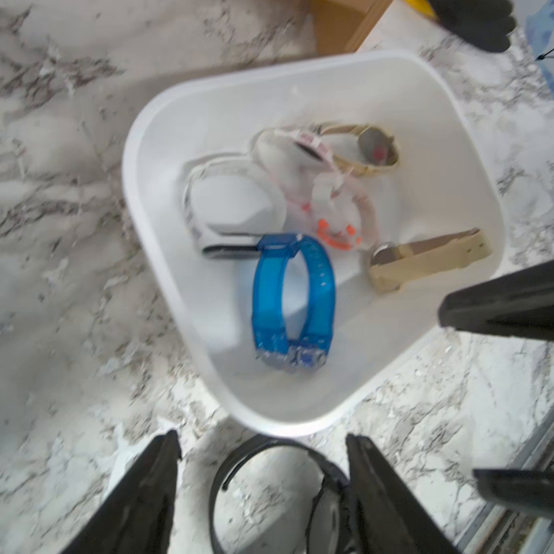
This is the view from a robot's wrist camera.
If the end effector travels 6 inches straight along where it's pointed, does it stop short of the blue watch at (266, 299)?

no

